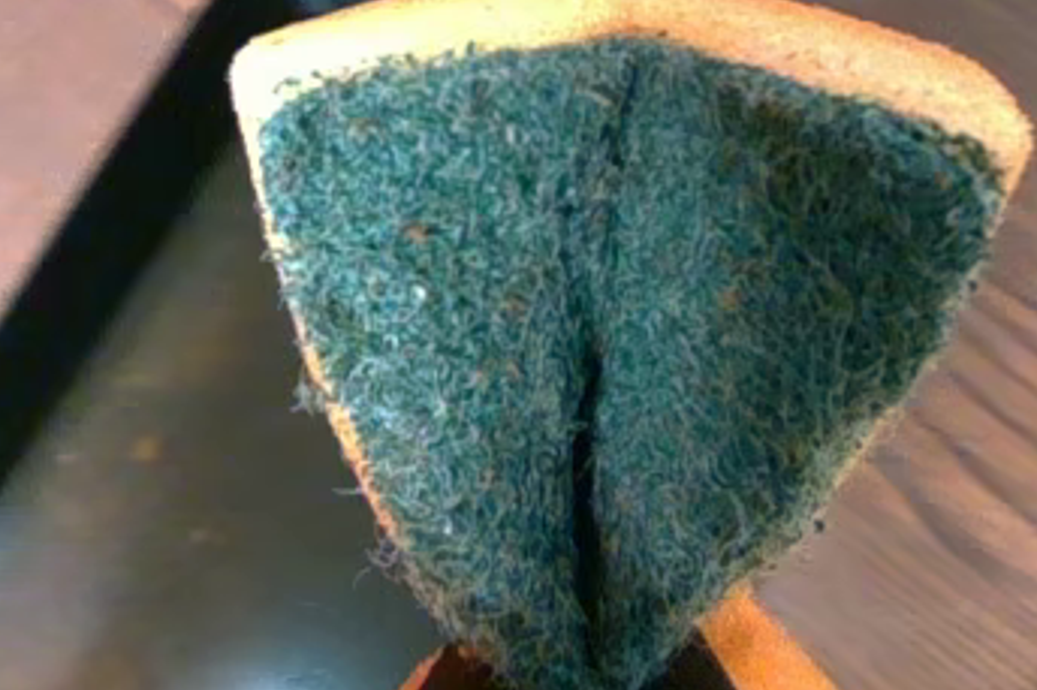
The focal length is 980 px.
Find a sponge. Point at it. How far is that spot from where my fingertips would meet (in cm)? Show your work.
Where the fingertips would meet: pixel (569, 622), depth ≈ 9.5 cm
Sponge: pixel (637, 185), depth ≈ 6.7 cm
Ahead = object depth - fingertip depth = 6.7 - 9.5 = -2.8 cm
Right of the fingertips ≈ 0.5 cm
Down from the fingertips ≈ -4.0 cm
Straight-line distance = √(ahead² + right² + down²) = √((-2.8)² + 0.5² + (-4.0)²) = 4.9 cm
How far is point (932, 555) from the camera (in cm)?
26.3
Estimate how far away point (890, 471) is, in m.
0.27
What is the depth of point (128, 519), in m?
0.26
